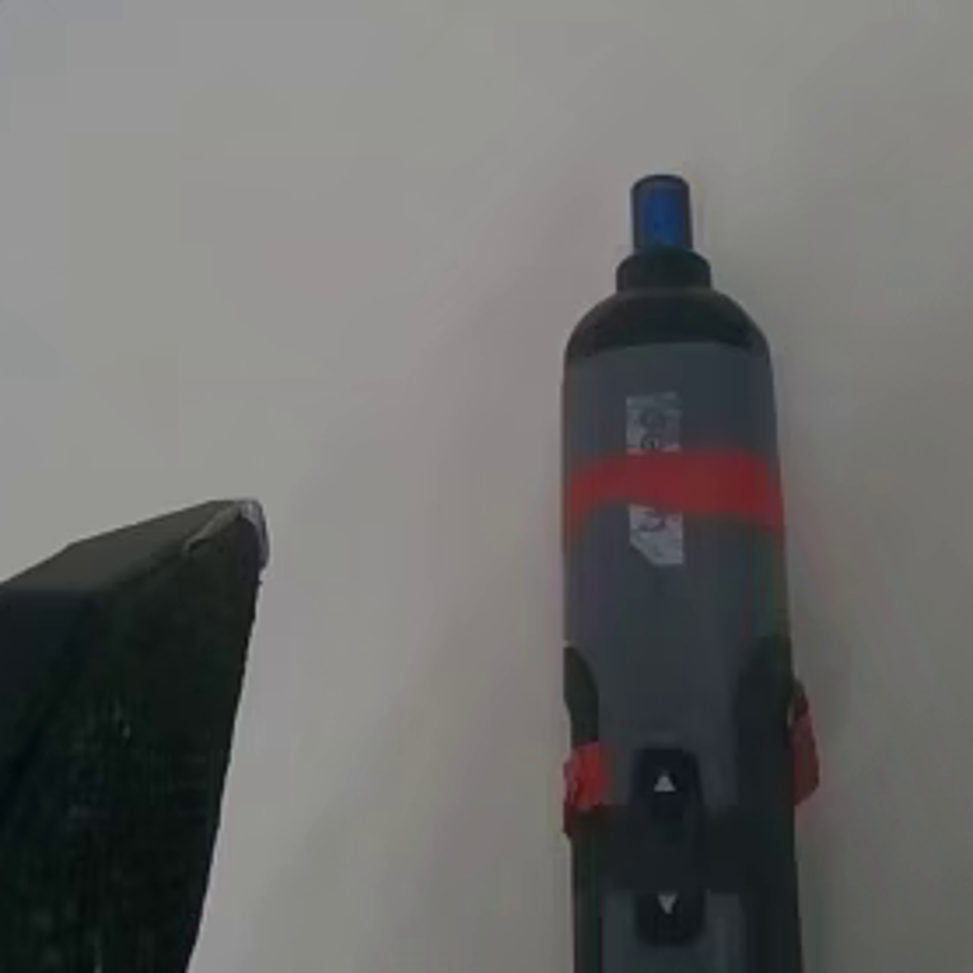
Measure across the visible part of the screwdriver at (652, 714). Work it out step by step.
Physical size ≈ 3.0 cm
Edges: (567, 715), (809, 713)
Size in the image = √((809 − 567)² + (715 − 713)²) = 242 px
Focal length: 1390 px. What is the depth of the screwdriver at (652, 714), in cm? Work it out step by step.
Depth = focal length × physical size / size in the image = 1390 × 3.0 / 242 = 17.2 cm
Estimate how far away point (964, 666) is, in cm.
18.2
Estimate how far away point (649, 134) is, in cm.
22.7
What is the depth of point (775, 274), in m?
0.213
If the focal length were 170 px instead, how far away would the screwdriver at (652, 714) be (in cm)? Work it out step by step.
Depth = focal length × physical size / size in the image = 170 × 3.0 / 242 = 2.1 cm
